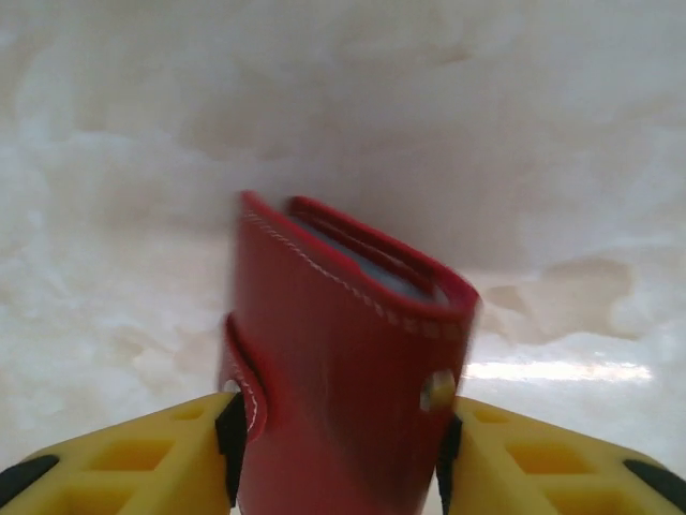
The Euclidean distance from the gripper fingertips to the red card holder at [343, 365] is 2 cm.
